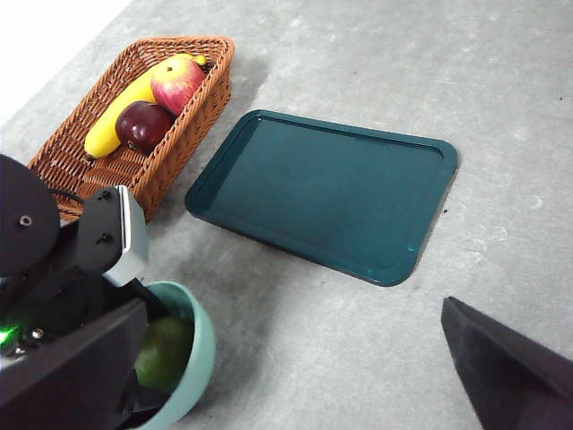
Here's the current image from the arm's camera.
Question: Which way should the end effector shift to line up with the red apple at 180,75, left or right?
Answer: left

Question: How far should the end effector advance along its axis to be level with the dark teal tray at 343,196? [metres] Round it. Digits only.
Answer: 0.28

Question: remaining TCP advance to the red apple at 180,75? [metres] Round it. Digits only.
Answer: 0.41

Question: Gripper frame: the red apple at 180,75's up/down offset from the tool axis? [metres] Round it. Digits only. Use signs: + is up.
Answer: 0.05

